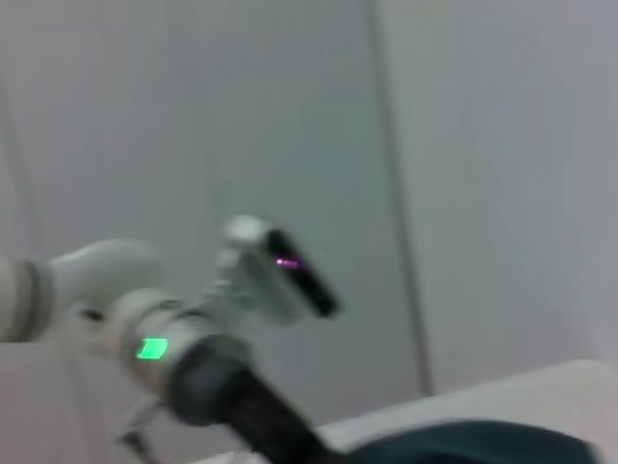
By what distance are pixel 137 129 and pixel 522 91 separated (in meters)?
0.820

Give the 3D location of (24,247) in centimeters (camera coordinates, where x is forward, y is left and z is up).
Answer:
(142.6, 56.9, -3.1)

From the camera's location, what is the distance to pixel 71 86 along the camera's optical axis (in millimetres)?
1360

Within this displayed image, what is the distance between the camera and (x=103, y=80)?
135.7 cm

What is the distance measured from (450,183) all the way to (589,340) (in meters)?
0.398

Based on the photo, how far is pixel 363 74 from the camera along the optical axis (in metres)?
1.340

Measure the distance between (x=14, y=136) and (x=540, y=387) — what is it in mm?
1088

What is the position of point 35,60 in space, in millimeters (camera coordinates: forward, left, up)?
(1352, 518, 326)

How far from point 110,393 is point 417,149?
2.729 feet

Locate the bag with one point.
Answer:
(474, 463)

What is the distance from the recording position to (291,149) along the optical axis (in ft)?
4.505

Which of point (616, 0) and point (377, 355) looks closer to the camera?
point (616, 0)

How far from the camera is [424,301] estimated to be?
1376 millimetres

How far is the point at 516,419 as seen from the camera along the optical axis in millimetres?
720

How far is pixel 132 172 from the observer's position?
4.559ft

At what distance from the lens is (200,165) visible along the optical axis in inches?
54.49

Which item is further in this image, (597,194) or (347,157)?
(347,157)

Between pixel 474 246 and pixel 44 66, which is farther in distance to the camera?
pixel 44 66
